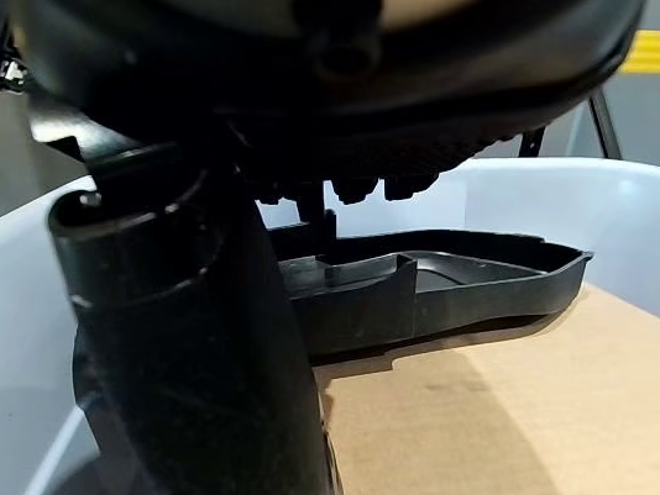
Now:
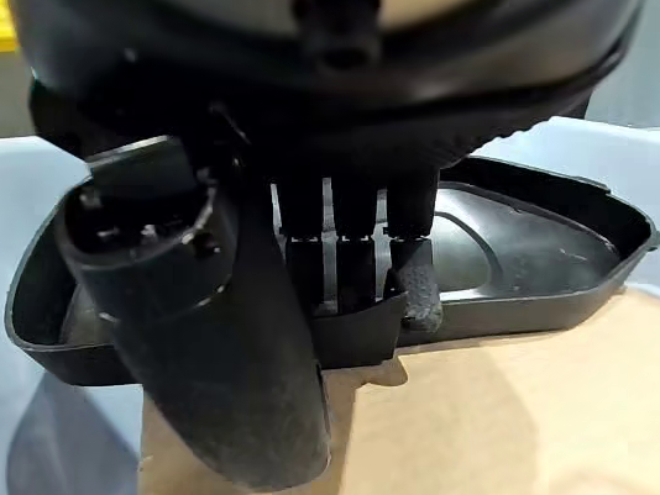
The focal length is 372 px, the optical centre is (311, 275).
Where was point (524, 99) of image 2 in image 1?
on the gripper
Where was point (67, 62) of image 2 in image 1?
on the gripper
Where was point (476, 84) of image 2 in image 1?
on the gripper
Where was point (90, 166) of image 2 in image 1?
on the gripper
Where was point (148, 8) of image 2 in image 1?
on the gripper
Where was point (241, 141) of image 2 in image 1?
on the gripper
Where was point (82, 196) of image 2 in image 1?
on the gripper
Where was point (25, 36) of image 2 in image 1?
on the gripper
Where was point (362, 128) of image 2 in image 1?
on the gripper
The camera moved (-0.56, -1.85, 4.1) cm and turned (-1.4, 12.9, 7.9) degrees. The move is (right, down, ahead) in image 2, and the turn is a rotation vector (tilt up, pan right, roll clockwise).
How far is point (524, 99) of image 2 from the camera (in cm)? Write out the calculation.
Same point in image 1: it moves with the camera, so can't triangulate
Depth by eye ≈ 5.9 cm
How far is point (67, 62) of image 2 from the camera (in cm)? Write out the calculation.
Same point in image 1: it moves with the camera, so can't triangulate
Depth by eye ≈ 4.9 cm
